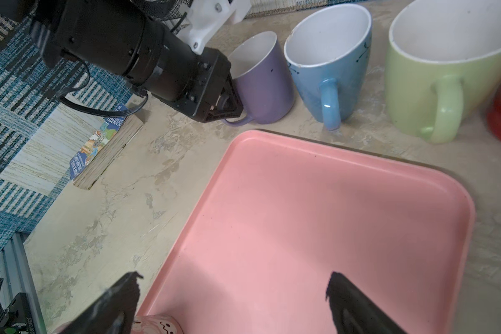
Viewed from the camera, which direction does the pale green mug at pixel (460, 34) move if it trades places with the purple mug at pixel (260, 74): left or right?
left
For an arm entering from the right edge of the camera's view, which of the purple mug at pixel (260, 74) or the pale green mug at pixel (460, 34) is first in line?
the pale green mug
